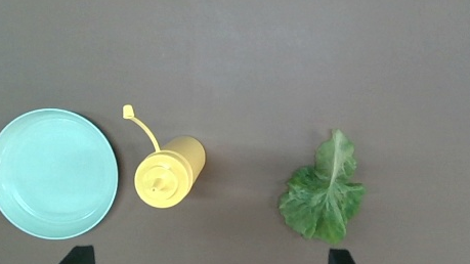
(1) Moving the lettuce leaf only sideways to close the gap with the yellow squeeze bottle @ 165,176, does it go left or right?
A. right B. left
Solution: B. left
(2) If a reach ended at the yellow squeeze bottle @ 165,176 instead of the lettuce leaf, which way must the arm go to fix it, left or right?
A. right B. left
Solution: A. right
